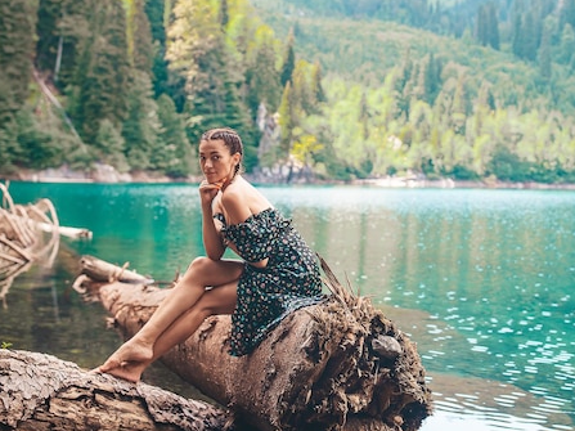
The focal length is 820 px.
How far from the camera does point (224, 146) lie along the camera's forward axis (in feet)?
21.6

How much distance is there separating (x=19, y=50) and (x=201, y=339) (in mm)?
71773

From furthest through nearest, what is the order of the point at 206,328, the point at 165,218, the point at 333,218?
the point at 333,218 > the point at 165,218 > the point at 206,328

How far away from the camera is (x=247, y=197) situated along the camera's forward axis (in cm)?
653

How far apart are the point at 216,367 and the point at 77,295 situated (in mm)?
7855

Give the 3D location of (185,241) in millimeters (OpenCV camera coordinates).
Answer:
(-3527, 892, 28579)

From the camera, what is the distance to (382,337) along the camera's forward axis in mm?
6186

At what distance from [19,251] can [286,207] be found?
119 ft

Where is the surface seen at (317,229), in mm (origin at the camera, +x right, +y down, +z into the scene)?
(1340, 640, 37268)

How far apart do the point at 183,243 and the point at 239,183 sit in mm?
21304

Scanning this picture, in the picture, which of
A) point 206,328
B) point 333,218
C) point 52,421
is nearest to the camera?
point 52,421

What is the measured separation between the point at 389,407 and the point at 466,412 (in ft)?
9.98

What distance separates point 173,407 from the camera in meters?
6.48

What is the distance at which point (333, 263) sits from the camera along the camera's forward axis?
24265 mm

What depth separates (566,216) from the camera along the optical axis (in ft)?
196

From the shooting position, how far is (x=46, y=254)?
2176 cm

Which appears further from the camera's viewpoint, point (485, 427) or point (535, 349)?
point (535, 349)

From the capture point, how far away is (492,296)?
19454 millimetres

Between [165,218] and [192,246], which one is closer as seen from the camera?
[192,246]

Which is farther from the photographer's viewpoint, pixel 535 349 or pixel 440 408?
pixel 535 349

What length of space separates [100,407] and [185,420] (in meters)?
0.78

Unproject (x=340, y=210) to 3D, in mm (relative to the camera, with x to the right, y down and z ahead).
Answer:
(3641, -356, 56777)

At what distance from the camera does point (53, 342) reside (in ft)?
35.2
